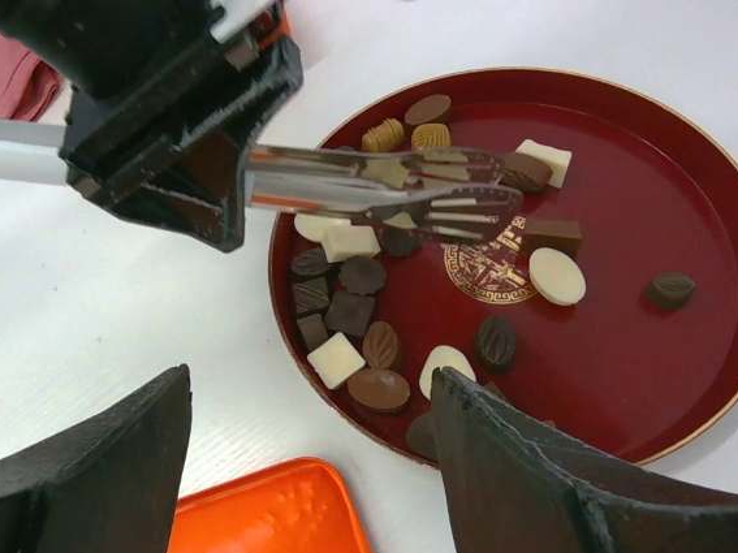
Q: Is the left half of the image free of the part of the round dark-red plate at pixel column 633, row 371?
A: yes
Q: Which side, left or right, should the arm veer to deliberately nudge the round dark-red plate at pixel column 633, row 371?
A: right
